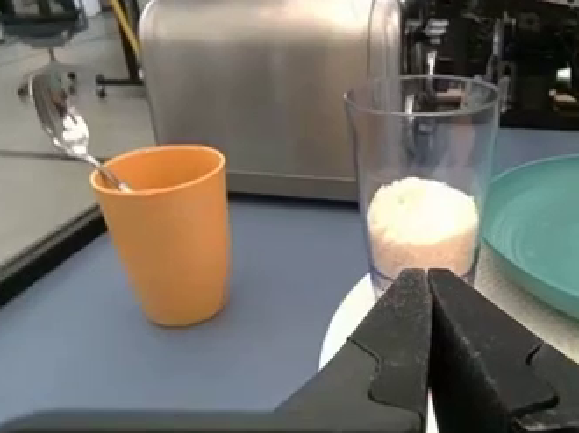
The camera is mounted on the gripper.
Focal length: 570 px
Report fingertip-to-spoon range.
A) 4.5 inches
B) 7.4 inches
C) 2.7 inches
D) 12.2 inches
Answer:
D) 12.2 inches
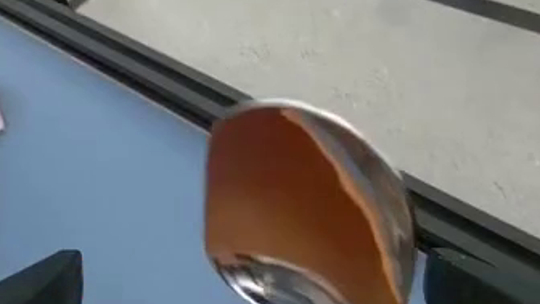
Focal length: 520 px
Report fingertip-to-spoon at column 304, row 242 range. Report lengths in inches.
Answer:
0.9 inches.
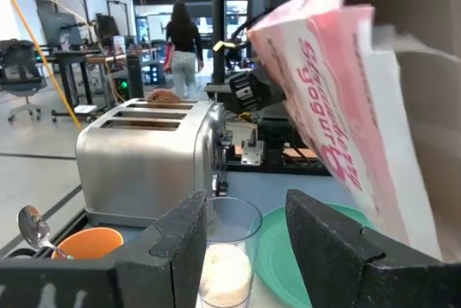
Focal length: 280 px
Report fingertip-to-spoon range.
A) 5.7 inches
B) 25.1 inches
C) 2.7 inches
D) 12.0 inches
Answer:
D) 12.0 inches
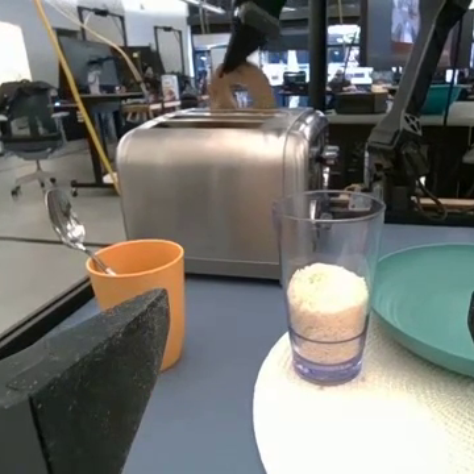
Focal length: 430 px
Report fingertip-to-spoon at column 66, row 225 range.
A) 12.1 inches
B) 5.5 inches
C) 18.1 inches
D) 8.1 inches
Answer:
A) 12.1 inches
